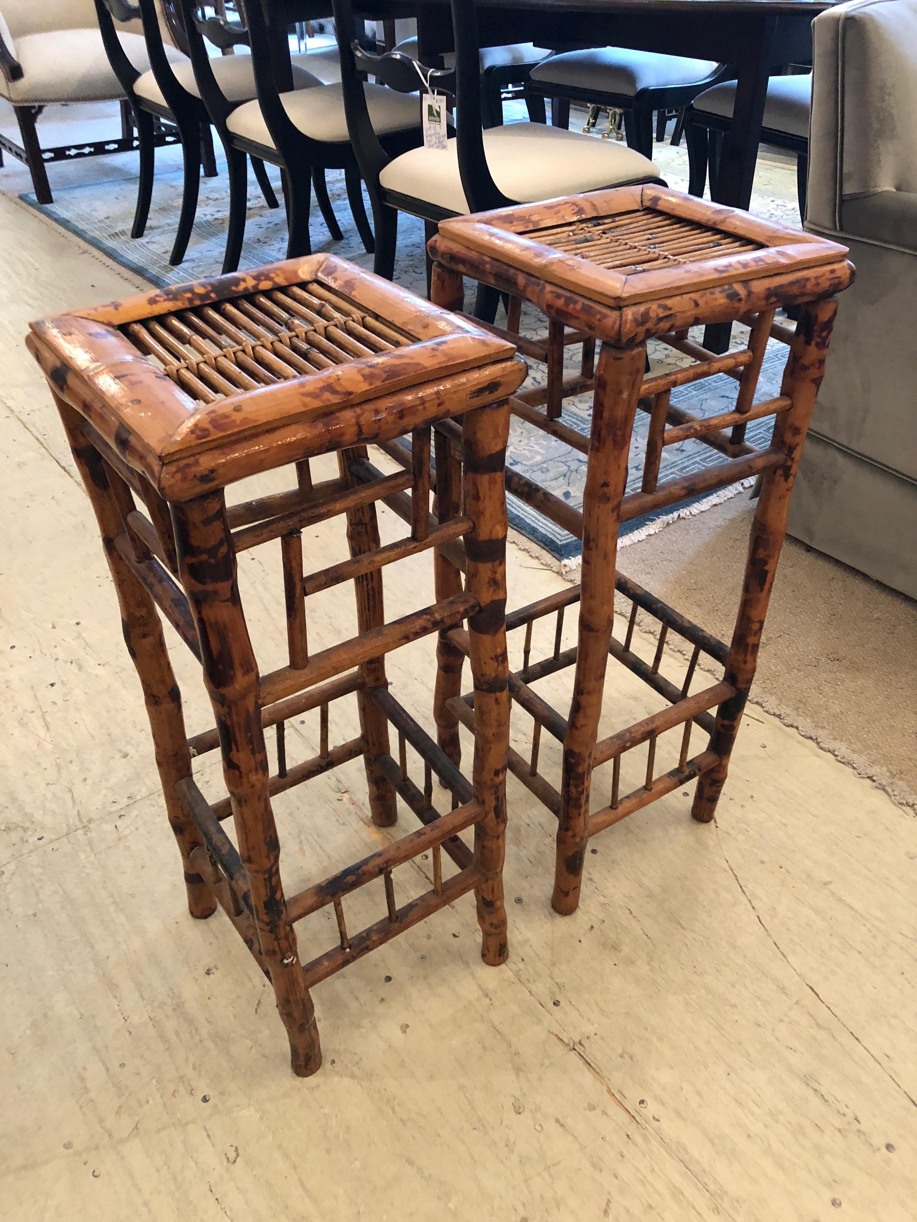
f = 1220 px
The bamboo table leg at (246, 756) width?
3.4cm.
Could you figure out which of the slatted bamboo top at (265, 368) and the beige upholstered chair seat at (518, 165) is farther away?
The beige upholstered chair seat.
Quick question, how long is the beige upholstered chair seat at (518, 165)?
53.6cm.
